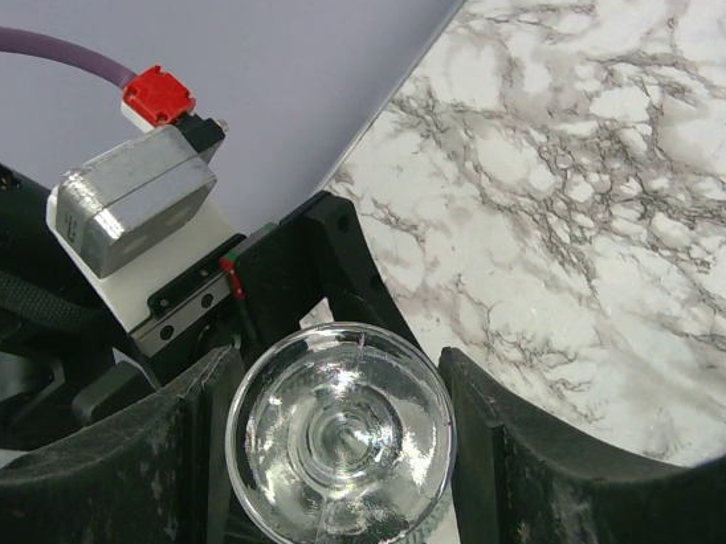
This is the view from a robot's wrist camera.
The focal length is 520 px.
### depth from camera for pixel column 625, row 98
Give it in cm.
52.4

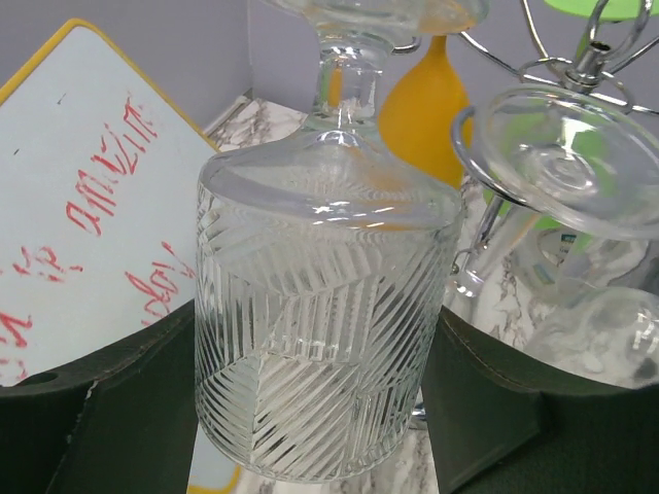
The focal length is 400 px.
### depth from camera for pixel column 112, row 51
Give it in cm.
37.8

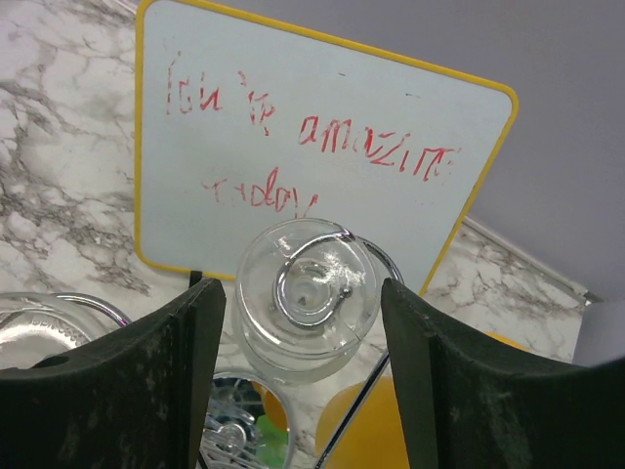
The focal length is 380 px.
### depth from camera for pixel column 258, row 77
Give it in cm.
33.6

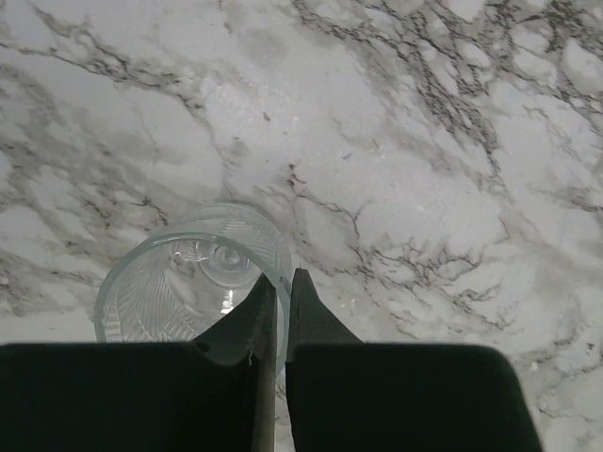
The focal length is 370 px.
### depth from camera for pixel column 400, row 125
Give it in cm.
23.3

